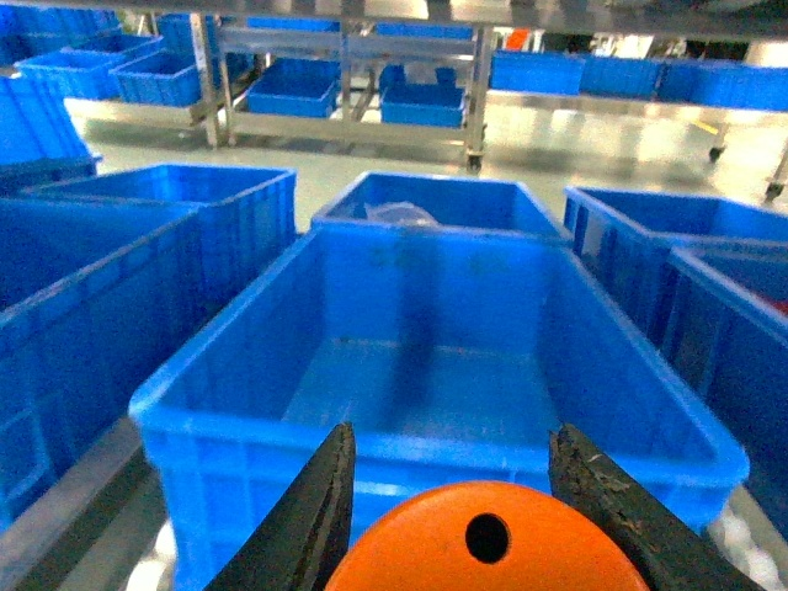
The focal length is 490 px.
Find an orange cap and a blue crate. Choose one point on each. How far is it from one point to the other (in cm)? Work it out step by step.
Orange cap: pixel (485, 543), depth ≈ 6.4 cm
Blue crate: pixel (431, 369), depth ≈ 64.4 cm
Difference across the image ≈ 5.9 cm
Depth difference = 64.4 - 6.4 = 58.0 cm
Total distance = √(difference across the image² + depth difference²) = √(5.9² + 58.0²) = 58.3 cm
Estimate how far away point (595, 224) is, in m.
0.872
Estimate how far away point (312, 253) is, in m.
0.594
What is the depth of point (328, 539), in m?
0.072
